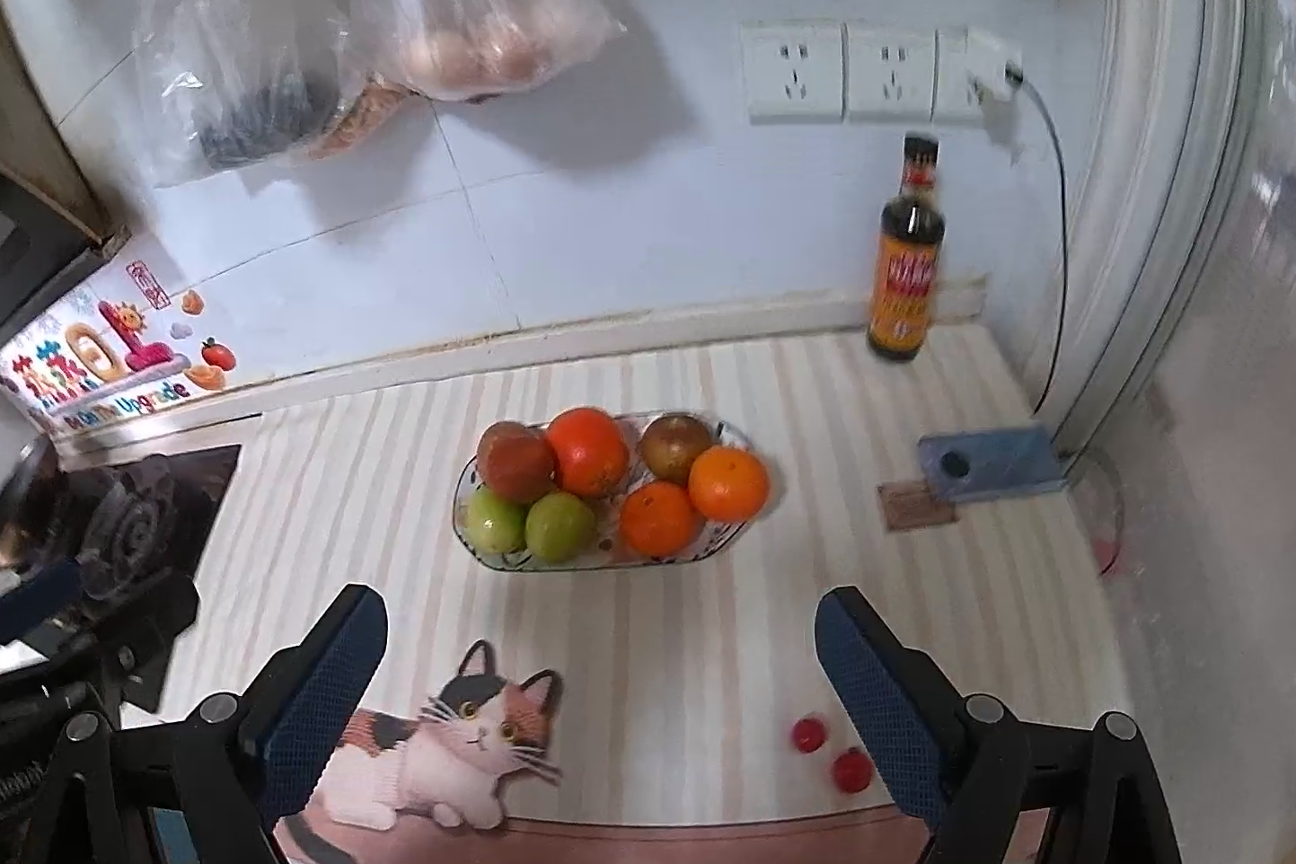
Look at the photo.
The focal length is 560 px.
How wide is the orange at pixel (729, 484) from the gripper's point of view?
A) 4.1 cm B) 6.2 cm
B)
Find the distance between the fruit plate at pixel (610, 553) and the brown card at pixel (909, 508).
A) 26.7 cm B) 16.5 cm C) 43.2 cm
A)
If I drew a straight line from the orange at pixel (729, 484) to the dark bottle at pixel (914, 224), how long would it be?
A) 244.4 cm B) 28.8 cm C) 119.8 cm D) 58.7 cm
B)
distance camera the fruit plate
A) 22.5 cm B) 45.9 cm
B)
